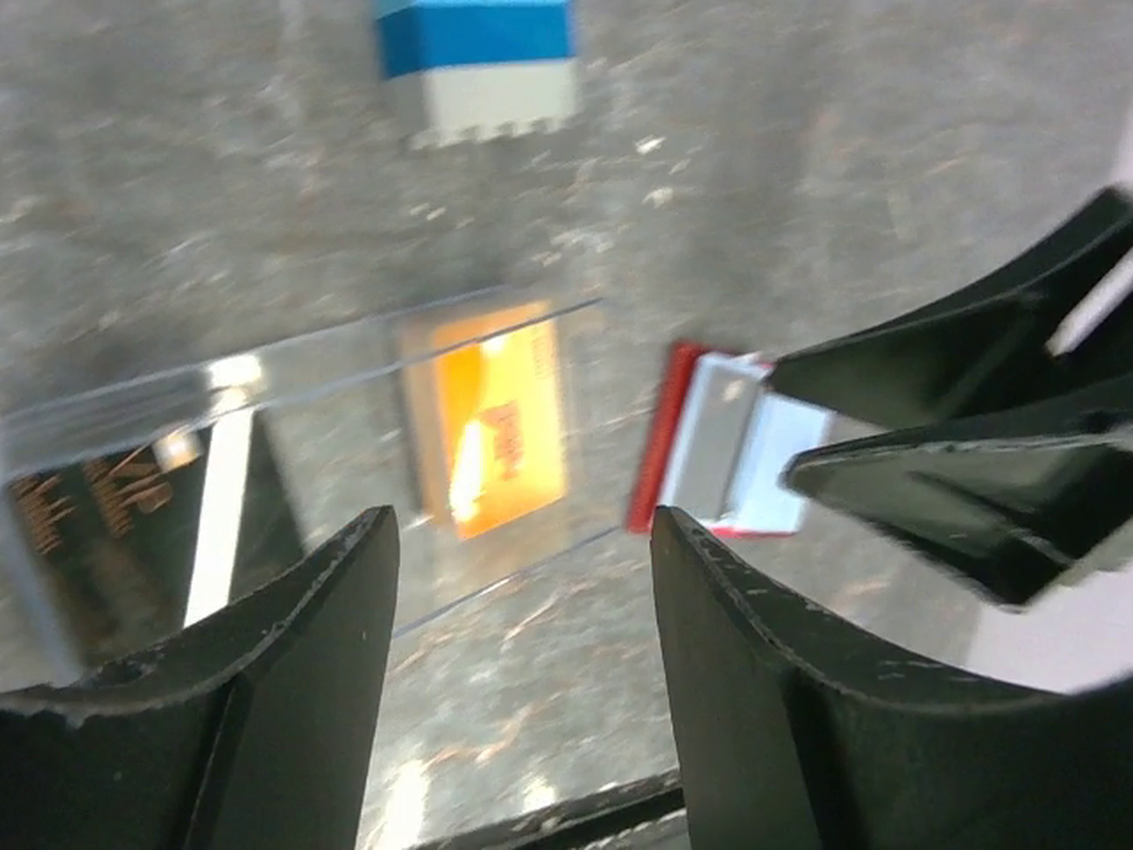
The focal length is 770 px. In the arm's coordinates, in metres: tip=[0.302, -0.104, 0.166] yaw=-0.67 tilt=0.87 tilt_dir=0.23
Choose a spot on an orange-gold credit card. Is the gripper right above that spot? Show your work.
Orange-gold credit card: pixel (493, 376)
Spot straight below the gripper: (264, 394)
Gap right in the image ≈ 0.079 m
Gap up in the image ≈ 0.002 m
Image right, in the arm's axes = (cos(yaw), sin(yaw)) = (cos(-0.67), sin(-0.67)) = (0.784, -0.621)
Image up, in the arm's axes = (-sin(yaw), cos(yaw)) = (0.621, 0.784)
Move = gap right * image right + gap up * image up = 0.079 * (0.784, -0.621) + 0.002 * (0.621, 0.784) = (0.063, -0.047) m
New position = tip + move = (0.302, -0.104) + (0.063, -0.047) = (0.365, -0.151) m
Length of the move = sqrt(0.063^2 + (-0.047)^2) = 0.079 m
Lined up (within 0.02 m)? 0.079 >= 0.02, so no
